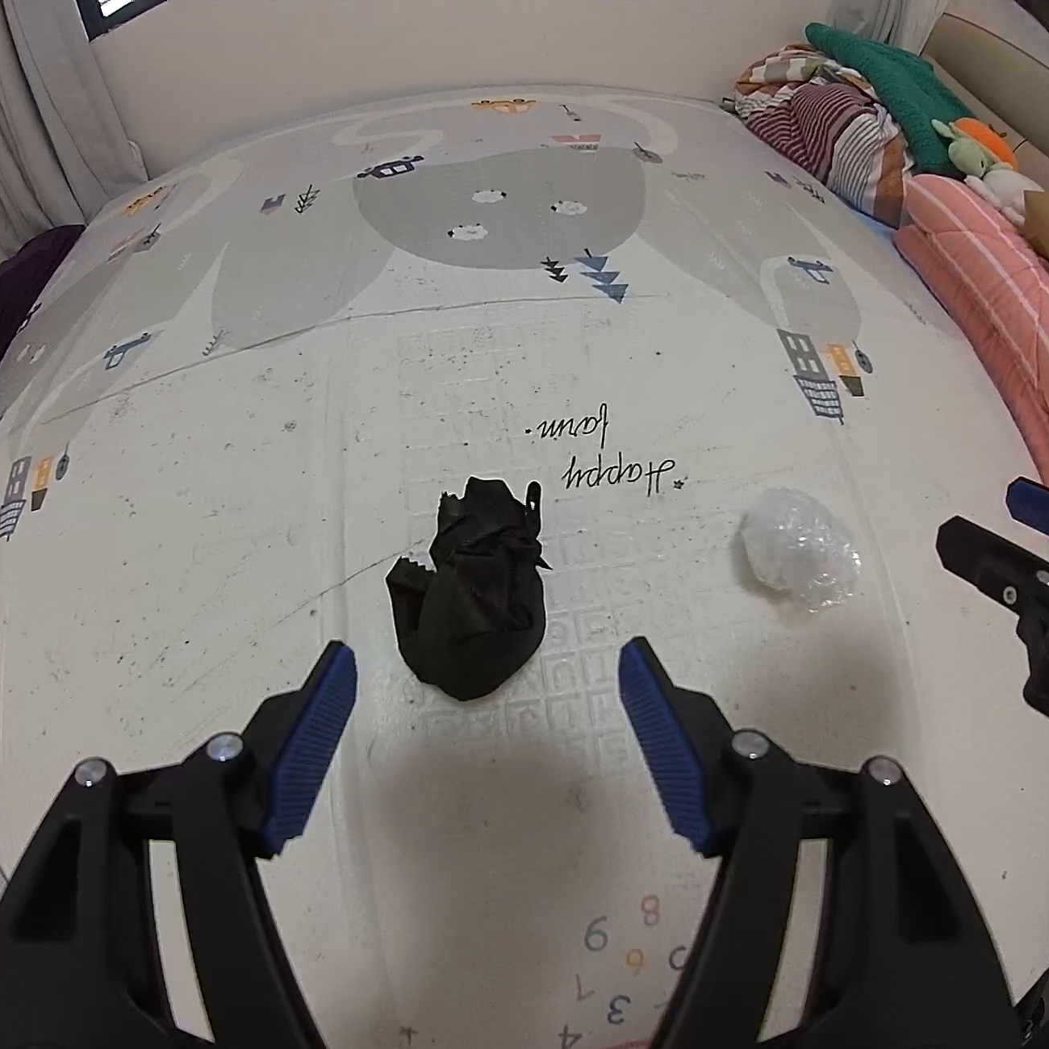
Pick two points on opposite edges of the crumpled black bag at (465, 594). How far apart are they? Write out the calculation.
Actual span ≈ 11.8 cm
Edge pixels: (460, 700), (472, 478)
Apparent span = √((472 − 460)² + (700 − 478)²) = 222 px
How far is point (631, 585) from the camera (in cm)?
29.5
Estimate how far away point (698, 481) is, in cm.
32.0
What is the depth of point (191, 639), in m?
0.290
